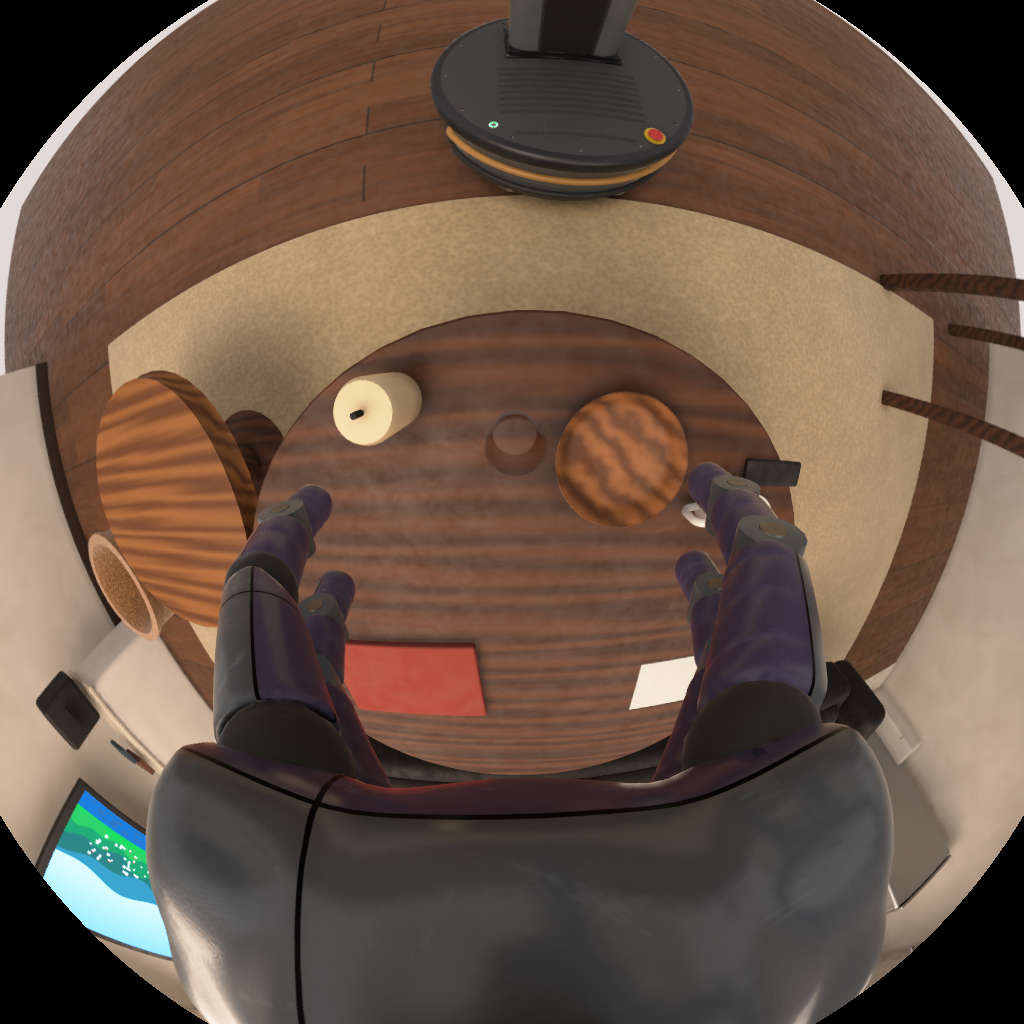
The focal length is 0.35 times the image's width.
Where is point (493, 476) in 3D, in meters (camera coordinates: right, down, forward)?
(-0.025, -0.048, 0.486)

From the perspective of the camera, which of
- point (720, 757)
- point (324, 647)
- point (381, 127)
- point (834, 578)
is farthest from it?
point (834, 578)

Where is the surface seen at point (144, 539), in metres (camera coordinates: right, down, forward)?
(-0.934, 0.070, 0.566)

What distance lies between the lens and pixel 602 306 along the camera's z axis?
2.556 feet

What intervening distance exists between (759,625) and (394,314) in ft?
3.152

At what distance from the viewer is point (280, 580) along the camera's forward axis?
8.0cm

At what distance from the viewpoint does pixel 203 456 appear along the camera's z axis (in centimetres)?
49.2

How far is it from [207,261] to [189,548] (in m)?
0.944

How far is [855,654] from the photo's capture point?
1.450 meters

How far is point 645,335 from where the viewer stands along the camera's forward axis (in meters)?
0.408

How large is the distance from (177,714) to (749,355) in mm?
3290

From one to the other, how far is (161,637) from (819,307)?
3477 millimetres

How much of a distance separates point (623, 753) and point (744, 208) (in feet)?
5.340

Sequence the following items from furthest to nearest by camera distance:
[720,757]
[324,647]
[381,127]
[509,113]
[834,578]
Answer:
[834,578] → [381,127] → [509,113] → [324,647] → [720,757]

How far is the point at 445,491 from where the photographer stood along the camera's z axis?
494 mm

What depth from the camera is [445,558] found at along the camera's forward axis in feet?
1.764

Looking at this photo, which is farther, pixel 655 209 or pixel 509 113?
pixel 655 209

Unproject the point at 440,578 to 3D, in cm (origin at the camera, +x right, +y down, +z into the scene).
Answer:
(-11.3, 10.5, 55.2)

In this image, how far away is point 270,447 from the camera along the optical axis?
0.896 m

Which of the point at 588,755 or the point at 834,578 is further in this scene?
the point at 834,578

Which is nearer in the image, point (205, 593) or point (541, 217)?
point (205, 593)

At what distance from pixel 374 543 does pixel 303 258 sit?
84.4cm

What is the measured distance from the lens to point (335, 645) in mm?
117
